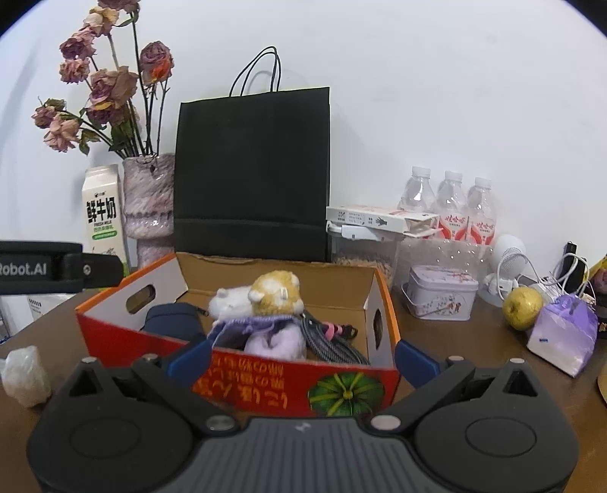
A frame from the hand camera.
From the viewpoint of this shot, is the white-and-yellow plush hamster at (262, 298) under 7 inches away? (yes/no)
No.
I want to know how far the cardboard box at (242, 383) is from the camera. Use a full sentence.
From where the picture was taken, the cardboard box at (242, 383) is about 8.2 inches away.
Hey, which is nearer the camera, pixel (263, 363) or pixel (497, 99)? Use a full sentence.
In the depth comparison of pixel (263, 363) and pixel (497, 99), the closer one is pixel (263, 363).
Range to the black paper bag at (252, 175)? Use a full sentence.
Seen from the camera, the black paper bag at (252, 175) lies at a depth of 15.2 inches.
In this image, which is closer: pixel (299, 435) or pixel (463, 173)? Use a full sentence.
Of pixel (299, 435) and pixel (463, 173), the camera is closer to pixel (299, 435).
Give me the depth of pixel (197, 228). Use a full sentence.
The image puts pixel (197, 228) at a depth of 16.6 inches.
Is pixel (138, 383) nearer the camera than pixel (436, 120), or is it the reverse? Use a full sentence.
Of pixel (436, 120) and pixel (138, 383), the one nearer the lens is pixel (138, 383).
